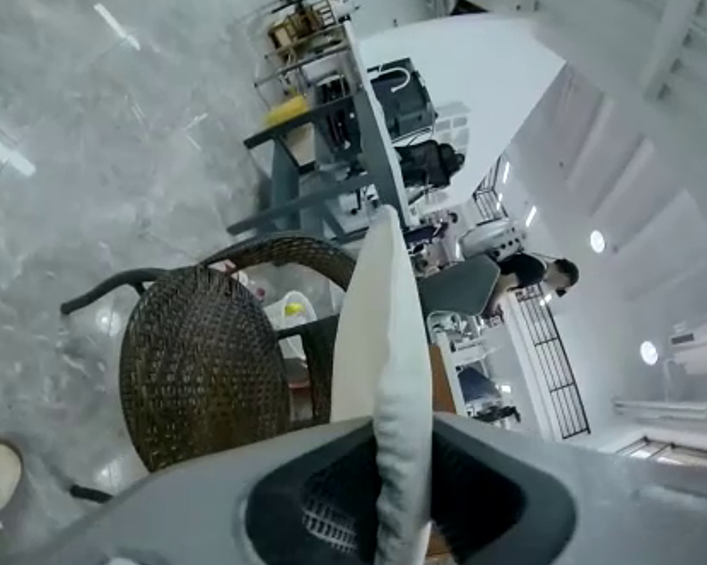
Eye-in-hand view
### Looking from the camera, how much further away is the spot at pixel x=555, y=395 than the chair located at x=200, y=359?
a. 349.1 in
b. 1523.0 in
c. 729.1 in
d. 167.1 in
d.

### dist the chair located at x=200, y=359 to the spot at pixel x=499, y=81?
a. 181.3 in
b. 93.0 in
a.

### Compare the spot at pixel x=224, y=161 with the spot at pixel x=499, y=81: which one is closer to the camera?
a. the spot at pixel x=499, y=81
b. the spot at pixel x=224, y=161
b.

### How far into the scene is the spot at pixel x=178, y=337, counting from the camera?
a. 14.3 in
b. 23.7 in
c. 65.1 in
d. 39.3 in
a.

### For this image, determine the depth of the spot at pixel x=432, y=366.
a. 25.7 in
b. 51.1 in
a.

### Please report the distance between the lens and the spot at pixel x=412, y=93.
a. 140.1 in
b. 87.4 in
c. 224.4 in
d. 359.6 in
b.

